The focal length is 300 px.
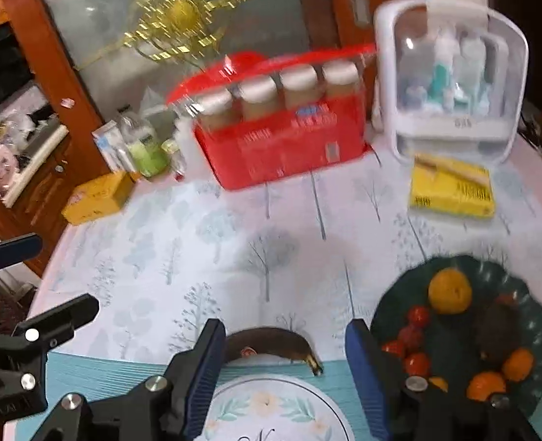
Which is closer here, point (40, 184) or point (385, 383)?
point (385, 383)

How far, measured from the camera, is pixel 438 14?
360 millimetres

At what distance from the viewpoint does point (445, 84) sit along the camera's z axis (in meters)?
0.419

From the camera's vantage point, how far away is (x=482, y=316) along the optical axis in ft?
0.807

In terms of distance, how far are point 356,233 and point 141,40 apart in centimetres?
59.4

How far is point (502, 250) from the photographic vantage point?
13.31 inches

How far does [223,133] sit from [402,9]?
33.7cm

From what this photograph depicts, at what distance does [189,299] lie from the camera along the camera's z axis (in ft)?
1.361

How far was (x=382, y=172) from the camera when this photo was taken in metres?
0.501

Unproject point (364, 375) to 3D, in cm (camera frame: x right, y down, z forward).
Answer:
(3.1, 5.1, 8.6)

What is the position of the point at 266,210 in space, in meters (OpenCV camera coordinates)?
(-0.008, -0.017, 0.501)

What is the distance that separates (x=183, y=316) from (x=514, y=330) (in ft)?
1.374

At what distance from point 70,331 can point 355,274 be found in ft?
1.105

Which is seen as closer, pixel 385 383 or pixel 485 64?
pixel 385 383

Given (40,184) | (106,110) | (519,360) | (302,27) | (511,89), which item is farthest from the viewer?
(40,184)

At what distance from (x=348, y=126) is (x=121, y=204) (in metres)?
0.503

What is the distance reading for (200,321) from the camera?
0.384 meters

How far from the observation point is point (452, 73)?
1.350 ft

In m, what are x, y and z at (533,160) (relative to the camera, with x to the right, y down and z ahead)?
(0.543, -0.143, 0.437)

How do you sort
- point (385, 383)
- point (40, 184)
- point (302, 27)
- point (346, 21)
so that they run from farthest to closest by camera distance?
point (40, 184), point (302, 27), point (346, 21), point (385, 383)

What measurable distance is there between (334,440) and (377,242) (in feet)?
0.883

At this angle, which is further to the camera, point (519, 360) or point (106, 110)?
point (106, 110)

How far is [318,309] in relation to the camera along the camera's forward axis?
1.176ft
